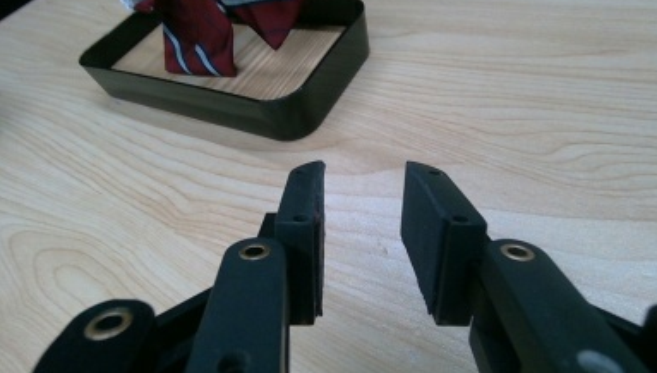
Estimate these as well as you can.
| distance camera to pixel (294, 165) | 7.7 in |
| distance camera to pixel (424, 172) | 3.7 in |
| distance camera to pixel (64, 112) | 11.5 in |
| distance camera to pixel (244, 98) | 7.5 in |
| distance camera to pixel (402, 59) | 8.9 in |
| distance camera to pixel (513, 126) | 6.9 in |
